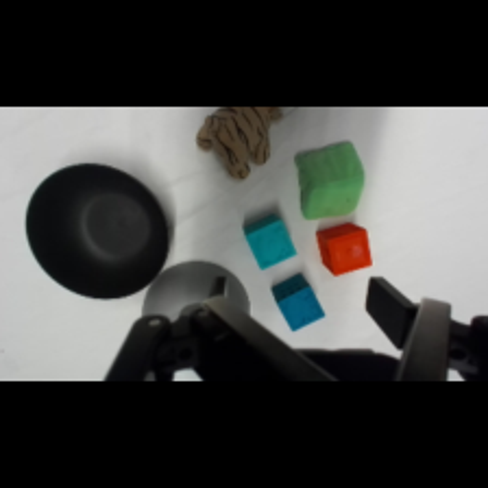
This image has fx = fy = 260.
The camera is 402 mm above the tabletop.
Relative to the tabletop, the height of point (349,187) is 49 mm.
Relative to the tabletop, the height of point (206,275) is 20 mm.
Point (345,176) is 48 mm above the tabletop.
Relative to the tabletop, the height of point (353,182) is 51 mm.
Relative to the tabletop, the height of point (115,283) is 32 mm.
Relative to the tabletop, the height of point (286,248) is 49 mm.
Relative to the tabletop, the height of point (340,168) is 40 mm.
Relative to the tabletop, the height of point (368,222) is 0 mm.
